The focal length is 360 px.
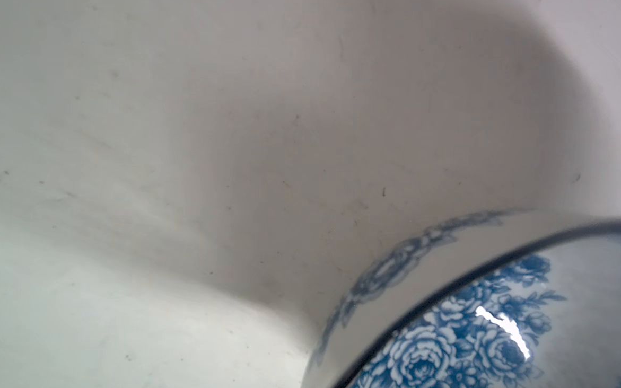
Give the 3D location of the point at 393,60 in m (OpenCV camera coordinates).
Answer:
(0.023, -0.034, 0.099)

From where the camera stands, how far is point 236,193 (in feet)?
0.34

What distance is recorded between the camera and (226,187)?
0.10m

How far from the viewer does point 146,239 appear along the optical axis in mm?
104

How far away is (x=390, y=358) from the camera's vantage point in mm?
123

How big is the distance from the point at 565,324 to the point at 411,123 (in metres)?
0.08

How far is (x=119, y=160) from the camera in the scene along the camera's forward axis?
0.316 ft

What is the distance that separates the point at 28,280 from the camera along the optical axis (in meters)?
0.10

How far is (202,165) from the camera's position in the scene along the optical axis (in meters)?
0.10

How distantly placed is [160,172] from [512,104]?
10.4cm

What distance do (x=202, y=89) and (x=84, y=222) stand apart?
4.7 cm

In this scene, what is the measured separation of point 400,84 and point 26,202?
103mm

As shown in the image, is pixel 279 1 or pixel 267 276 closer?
pixel 279 1

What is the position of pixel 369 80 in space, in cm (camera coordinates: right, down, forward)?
(1.6, -2.9, 9.9)

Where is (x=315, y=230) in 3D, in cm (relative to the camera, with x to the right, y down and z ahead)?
(0.2, 1.1, 11.2)

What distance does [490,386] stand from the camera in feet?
0.42

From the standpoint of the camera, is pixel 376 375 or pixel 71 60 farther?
pixel 376 375

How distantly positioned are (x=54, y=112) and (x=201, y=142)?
0.03 m

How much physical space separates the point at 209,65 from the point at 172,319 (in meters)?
0.07

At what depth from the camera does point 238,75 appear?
94 mm

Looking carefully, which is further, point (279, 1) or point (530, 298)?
point (530, 298)
